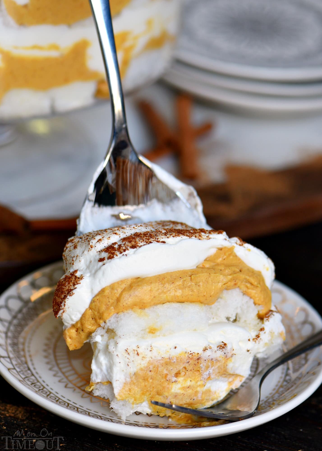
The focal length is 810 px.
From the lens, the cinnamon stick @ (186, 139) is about 0.630 m away.
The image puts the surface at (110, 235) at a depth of 0.365 m.
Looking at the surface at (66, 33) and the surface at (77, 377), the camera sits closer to the surface at (77, 377).
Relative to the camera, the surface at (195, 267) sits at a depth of 0.363 m.
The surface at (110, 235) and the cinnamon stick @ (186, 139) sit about 0.278 m from each other.
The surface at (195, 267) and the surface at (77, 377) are 0.076 m apart.
